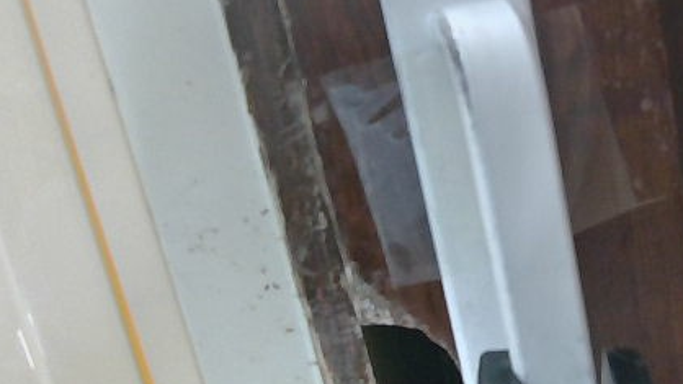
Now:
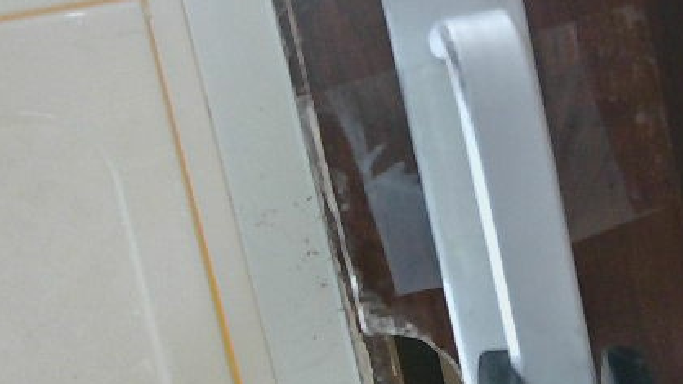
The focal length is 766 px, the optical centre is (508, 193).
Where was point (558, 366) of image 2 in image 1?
moved
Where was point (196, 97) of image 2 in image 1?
[91, 65]
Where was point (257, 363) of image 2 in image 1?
out of view
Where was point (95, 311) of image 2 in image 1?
out of view
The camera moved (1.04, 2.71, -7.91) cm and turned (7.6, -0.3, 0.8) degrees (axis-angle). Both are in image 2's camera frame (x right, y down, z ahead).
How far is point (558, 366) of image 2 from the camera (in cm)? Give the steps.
In image 1: it moved, so can't triangulate
Depth by eye ≈ 14.4 cm
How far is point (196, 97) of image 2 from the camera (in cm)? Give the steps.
In image 1: (91, 65)
Lens distortion: small
With the camera's turn undone = (91, 65) rotated by (-7.6, 0.3, -0.8) degrees = (100, 174)
Disparity in x = 100 − 196 = -96 px
Pixels from centre = 100 − 508 = -408 px
Depth = (focal length × move right − pixels from centre × move ahead) / disparity = (766 × 1.04 − (-408) × (-7.91)) / (-96) = (796.64 − 3227.28) / (-96) = -2430.64 / (-96) = 25.3 cm
